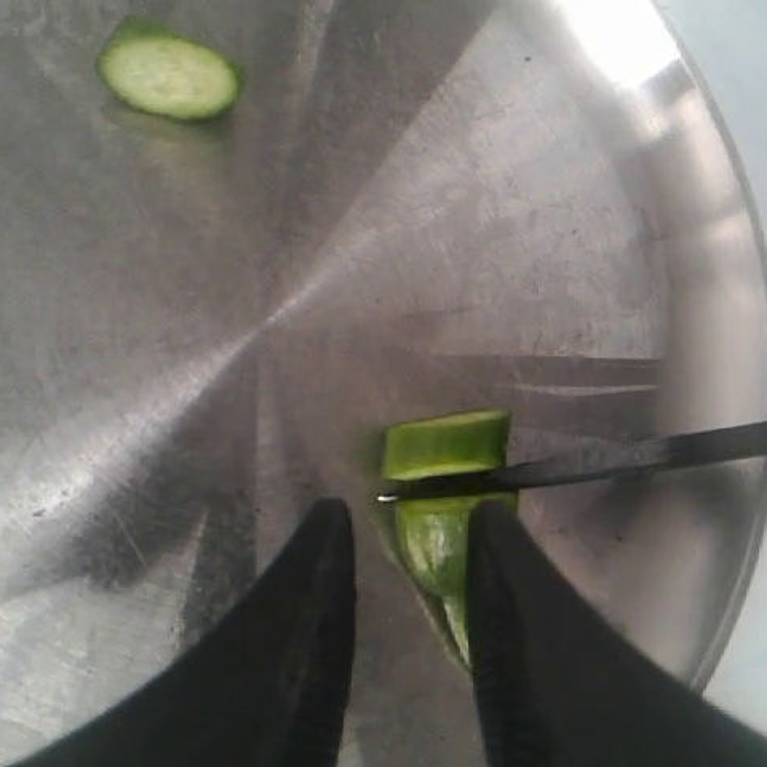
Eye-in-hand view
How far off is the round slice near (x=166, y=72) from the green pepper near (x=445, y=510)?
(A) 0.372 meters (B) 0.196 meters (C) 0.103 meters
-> C
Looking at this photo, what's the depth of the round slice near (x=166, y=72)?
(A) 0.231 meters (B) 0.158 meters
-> B
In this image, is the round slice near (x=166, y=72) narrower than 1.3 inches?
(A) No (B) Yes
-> B
